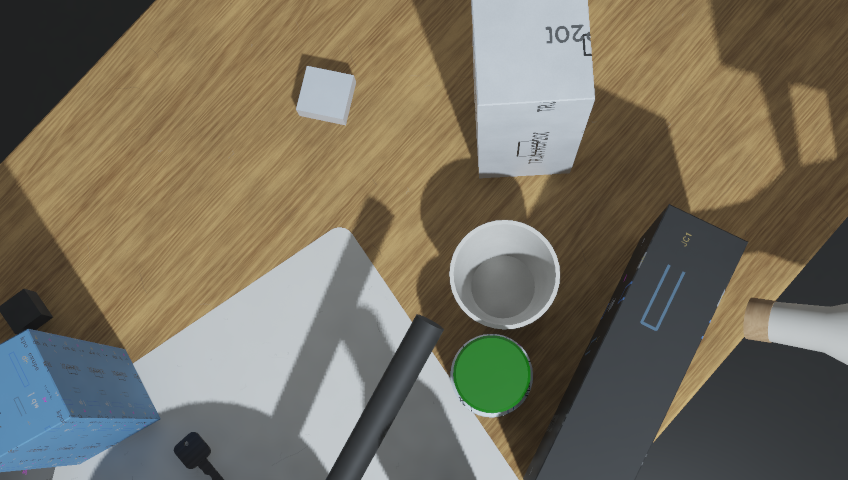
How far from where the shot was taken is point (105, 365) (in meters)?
0.867

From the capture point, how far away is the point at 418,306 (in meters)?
0.941

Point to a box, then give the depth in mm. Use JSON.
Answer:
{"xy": [66, 400], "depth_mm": 742}

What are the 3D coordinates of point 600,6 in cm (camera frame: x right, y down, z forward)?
(14.8, -19.6, 97.3)

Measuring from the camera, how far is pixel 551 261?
0.866 metres

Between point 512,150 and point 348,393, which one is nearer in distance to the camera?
point 512,150

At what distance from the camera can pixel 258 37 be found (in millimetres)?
984

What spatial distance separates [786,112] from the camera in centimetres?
95.1

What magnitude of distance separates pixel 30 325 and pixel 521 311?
39.6 centimetres

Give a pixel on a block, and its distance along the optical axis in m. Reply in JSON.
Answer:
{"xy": [326, 95], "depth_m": 0.953}

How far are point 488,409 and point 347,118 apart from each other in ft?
0.940

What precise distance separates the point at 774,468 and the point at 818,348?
1029 mm

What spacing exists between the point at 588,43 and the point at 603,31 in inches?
9.41

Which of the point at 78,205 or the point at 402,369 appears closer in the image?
the point at 402,369

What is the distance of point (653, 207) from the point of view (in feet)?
3.096

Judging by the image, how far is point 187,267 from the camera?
0.956 metres

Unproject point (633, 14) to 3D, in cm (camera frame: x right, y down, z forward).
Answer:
(17.5, -18.9, 97.0)

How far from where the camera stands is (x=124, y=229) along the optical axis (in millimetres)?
964

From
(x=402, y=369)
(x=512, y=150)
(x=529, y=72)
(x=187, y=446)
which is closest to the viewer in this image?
(x=529, y=72)
